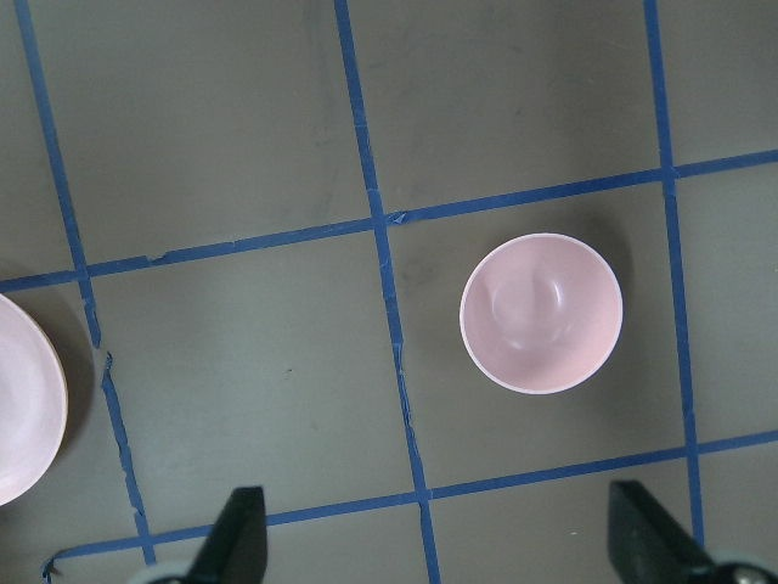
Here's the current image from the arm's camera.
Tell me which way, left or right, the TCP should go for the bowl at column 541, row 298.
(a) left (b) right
(b) right
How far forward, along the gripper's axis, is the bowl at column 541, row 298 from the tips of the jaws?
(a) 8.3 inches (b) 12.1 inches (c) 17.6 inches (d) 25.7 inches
(b) 12.1 inches
